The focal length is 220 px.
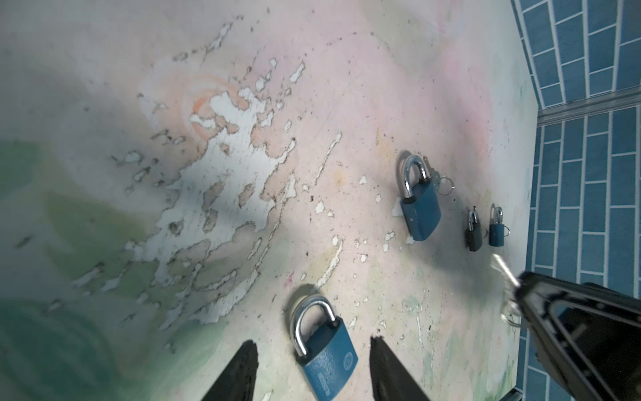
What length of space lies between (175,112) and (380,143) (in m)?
0.147

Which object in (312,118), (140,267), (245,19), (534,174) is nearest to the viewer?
(140,267)

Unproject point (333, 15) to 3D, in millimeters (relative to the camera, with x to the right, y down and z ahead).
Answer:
(15, -128, 152)

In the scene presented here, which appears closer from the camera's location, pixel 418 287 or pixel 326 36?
pixel 326 36

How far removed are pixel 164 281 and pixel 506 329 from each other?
25.46 inches

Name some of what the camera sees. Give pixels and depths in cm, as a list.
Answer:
- blue padlock (326, 361): 13.7 cm
- table (346, 104): 16.2 cm

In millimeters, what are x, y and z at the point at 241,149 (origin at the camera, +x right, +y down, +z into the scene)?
(-36, -33, 115)

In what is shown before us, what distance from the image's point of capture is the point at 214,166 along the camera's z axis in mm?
107

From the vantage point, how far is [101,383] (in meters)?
0.085

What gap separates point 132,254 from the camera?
0.090 metres

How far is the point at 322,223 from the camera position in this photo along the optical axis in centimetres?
15.0

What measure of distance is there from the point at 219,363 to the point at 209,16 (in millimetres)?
155

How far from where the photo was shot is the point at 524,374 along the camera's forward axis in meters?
0.595

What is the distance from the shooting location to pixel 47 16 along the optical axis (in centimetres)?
7.5

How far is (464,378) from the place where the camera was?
0.330 m

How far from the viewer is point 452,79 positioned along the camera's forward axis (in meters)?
0.271

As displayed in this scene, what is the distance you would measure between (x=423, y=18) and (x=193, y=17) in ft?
0.759

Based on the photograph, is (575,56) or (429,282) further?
(575,56)
